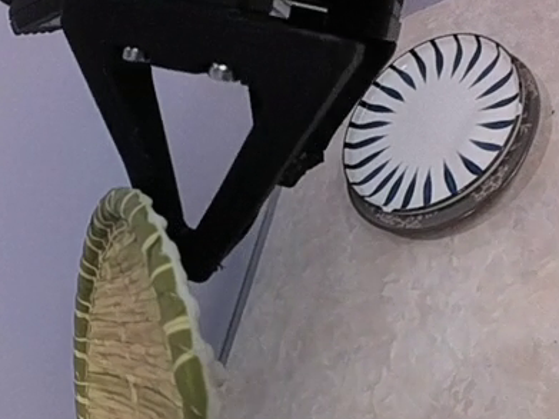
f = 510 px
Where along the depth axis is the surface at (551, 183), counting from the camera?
Approximately 0.361 m

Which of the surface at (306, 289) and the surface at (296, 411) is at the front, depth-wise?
The surface at (296, 411)

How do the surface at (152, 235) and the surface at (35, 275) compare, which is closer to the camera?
The surface at (152, 235)

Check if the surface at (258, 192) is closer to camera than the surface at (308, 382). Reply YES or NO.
YES

